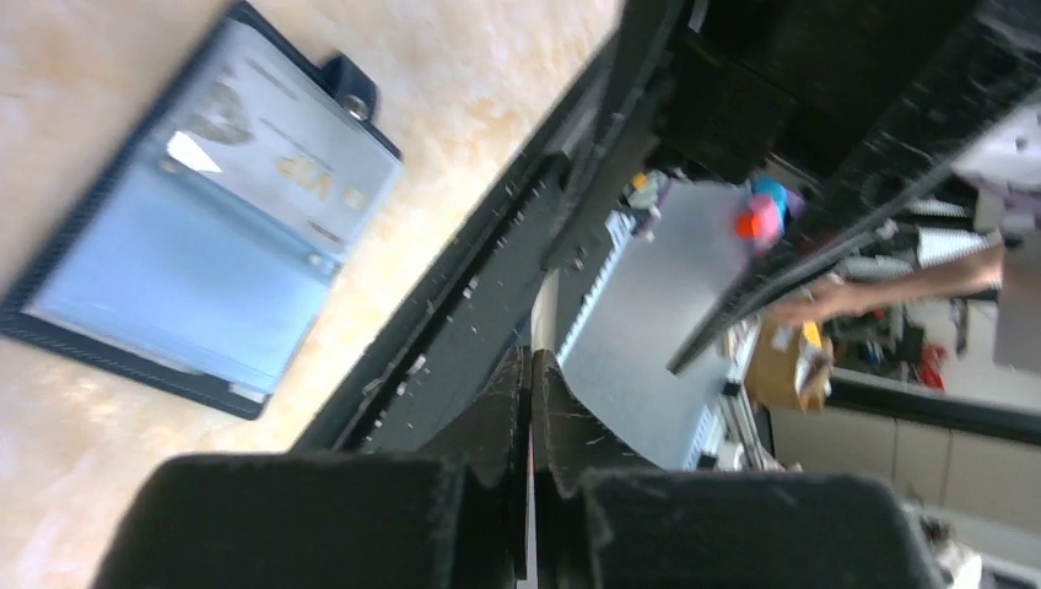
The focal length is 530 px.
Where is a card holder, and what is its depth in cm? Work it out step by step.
Position in the image: (171, 288)
Edge pixels: (122, 374), (303, 58)
Span in the image = sqrt((303 - 122)**2 + (374 - 58)**2) = 364 px
Actual span ~ 15.6 cm
Depth = focal length * actual span / span in the image = 530 * 15.6 / 364 = 22.7 cm
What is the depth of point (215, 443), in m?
0.238
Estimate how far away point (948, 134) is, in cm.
12.6
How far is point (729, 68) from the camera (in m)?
0.165
